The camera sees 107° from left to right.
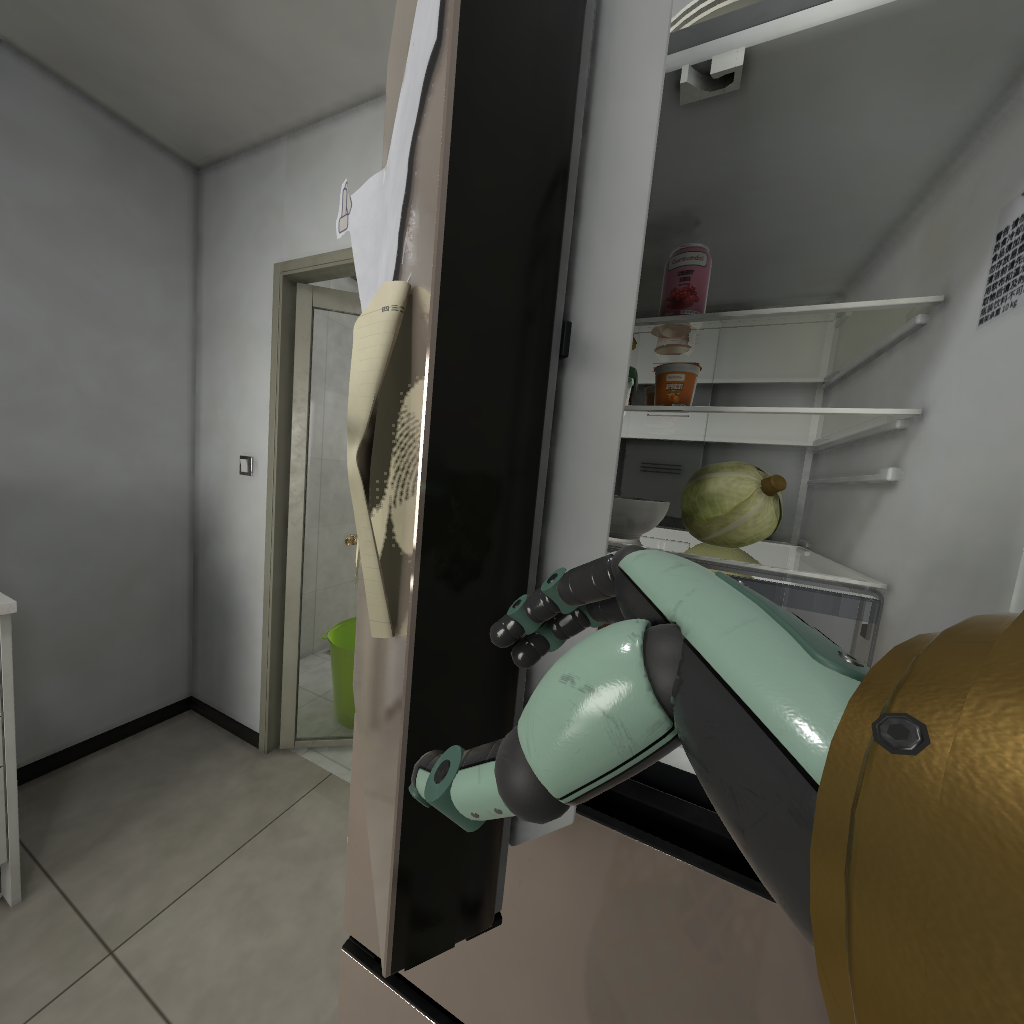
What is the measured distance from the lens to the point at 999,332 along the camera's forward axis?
339 millimetres

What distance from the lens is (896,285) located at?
1.753 feet

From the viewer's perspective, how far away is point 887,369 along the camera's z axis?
527 millimetres

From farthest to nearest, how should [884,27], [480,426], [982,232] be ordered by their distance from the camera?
[982,232] > [884,27] > [480,426]

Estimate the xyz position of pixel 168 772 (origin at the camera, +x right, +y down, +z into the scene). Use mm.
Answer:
(-1431, 1086, 1562)

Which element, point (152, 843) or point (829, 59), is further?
point (152, 843)

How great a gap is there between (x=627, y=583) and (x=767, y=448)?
2.910 feet

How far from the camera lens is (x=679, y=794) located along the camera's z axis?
398 mm

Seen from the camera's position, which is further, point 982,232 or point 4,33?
point 4,33

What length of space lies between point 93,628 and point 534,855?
2.157m

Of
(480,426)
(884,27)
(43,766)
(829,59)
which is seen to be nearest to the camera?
(480,426)

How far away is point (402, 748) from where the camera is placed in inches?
7.98

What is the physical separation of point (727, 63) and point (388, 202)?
34.2cm

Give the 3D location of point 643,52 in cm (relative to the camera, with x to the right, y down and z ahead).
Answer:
(7.9, -27.6, 22.6)

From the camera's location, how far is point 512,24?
18.0cm

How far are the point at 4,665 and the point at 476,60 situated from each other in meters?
1.702

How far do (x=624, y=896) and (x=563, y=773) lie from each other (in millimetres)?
419

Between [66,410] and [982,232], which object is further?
[66,410]

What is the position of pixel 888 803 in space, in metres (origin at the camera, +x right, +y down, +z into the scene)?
(0.032, 0.025, 0.032)

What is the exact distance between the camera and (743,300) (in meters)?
0.781

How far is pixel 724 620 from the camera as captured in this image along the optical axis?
67 millimetres

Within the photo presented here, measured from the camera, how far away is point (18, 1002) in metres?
0.897

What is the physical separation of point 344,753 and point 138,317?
2115mm
